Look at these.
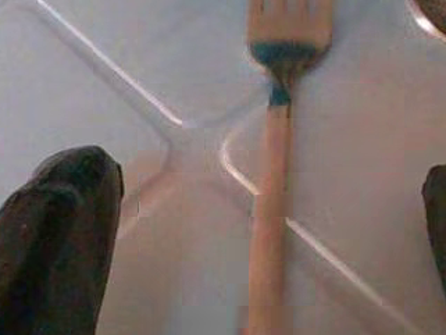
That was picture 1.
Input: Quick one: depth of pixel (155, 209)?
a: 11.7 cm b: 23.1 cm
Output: a
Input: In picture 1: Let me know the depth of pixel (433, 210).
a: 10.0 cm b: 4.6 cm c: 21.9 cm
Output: a
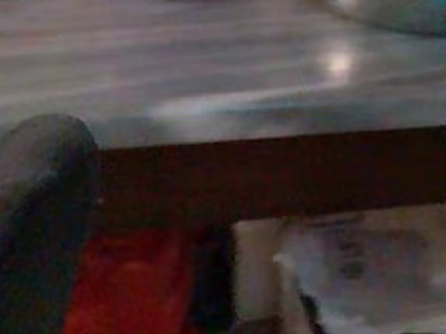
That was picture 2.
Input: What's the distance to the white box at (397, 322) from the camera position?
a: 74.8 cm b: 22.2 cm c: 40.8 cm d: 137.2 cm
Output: a
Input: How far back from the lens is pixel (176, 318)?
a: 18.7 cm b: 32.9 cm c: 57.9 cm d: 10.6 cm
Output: c
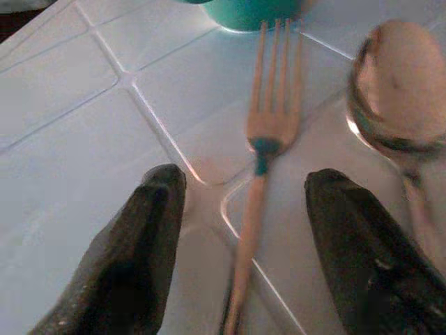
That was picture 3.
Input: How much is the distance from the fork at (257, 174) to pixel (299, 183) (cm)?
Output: 1.6 cm
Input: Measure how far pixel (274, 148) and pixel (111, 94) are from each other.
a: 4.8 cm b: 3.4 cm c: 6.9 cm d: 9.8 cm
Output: d
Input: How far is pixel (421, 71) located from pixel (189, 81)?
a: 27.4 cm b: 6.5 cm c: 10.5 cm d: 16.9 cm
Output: c
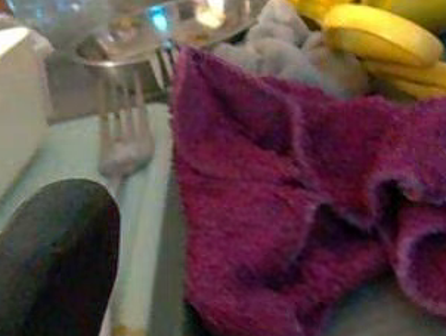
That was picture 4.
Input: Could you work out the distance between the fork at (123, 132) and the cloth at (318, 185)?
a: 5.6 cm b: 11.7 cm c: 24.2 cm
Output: b
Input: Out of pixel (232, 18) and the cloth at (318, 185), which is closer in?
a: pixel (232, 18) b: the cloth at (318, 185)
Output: b
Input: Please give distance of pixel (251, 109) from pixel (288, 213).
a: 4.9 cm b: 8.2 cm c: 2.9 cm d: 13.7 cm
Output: a
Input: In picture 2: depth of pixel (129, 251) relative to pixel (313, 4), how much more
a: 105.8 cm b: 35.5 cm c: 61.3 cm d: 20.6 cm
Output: d
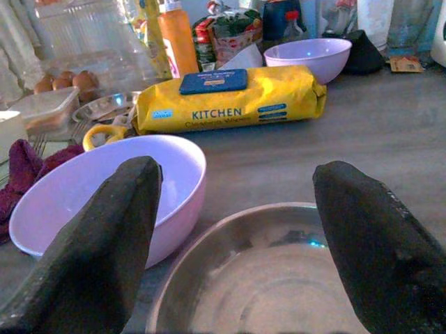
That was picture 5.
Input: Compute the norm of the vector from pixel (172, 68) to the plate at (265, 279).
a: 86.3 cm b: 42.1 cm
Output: b
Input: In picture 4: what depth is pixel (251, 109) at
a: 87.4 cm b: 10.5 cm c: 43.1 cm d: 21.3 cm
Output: d
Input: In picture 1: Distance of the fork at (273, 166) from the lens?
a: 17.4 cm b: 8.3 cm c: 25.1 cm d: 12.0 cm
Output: d
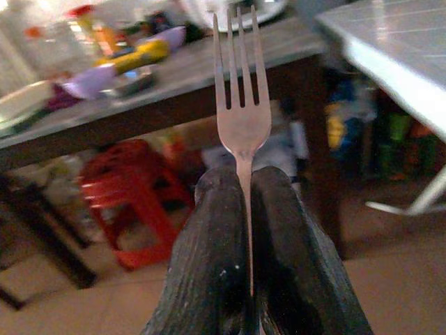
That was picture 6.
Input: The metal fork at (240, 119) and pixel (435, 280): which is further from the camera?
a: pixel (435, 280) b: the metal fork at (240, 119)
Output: a
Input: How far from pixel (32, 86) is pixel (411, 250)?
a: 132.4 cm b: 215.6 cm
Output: a
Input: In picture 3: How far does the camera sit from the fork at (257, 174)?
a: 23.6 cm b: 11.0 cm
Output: b
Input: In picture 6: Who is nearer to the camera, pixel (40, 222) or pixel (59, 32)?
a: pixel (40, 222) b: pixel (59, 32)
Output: a
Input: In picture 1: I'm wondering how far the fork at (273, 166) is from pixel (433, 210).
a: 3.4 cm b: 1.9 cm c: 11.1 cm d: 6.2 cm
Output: a
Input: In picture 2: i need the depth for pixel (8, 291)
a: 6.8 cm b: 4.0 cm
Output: a
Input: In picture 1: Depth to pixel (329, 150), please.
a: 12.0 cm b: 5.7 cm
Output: a
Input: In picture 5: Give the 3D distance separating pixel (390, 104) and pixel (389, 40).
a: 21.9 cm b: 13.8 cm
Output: a
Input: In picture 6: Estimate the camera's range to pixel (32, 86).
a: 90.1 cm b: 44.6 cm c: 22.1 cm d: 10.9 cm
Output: a
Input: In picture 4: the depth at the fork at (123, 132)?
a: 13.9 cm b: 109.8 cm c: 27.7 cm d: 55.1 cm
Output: c
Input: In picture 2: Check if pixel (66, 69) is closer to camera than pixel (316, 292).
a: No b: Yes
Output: b
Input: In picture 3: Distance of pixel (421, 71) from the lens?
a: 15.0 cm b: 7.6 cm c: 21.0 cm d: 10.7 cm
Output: d
